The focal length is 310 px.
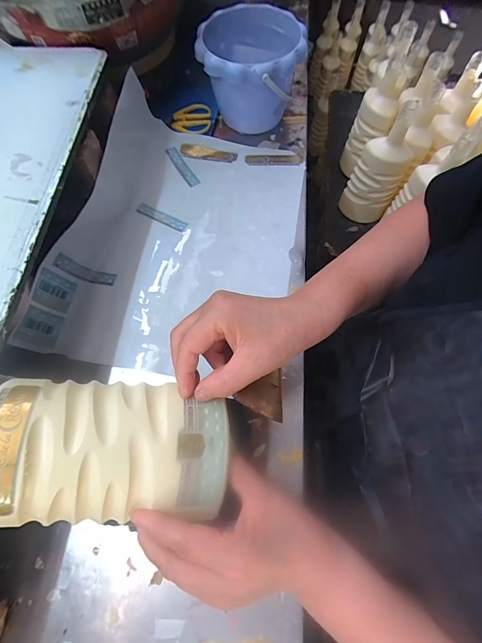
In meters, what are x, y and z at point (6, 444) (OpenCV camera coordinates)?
(-0.151, 0.080, 0.206)

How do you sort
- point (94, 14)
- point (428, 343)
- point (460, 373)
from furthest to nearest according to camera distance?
1. point (94, 14)
2. point (428, 343)
3. point (460, 373)

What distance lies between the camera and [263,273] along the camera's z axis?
1.438ft

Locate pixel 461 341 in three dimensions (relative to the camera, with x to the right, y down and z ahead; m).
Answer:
(0.145, 0.014, 0.201)

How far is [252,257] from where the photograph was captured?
0.449 m

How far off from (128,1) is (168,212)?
9.15 inches

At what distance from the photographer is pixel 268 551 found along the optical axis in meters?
0.214

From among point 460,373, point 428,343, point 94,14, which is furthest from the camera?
point 94,14

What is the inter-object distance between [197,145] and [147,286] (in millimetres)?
259

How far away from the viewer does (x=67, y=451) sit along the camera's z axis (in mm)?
214

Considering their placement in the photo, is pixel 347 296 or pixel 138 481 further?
pixel 347 296

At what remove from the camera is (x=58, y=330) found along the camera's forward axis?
414 mm

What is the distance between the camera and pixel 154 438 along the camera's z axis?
0.231 meters

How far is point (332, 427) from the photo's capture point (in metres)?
0.344

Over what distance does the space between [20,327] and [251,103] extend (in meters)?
0.450

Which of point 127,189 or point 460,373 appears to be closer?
point 460,373

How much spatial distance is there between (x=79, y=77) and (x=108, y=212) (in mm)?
151

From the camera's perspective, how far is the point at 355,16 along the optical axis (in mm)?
1476

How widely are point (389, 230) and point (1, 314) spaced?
37.2cm

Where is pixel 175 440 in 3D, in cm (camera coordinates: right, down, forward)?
(-4.9, 9.0, 23.4)

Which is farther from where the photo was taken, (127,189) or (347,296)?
(127,189)

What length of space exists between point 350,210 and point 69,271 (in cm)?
64.4

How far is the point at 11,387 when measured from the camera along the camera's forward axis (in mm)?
235
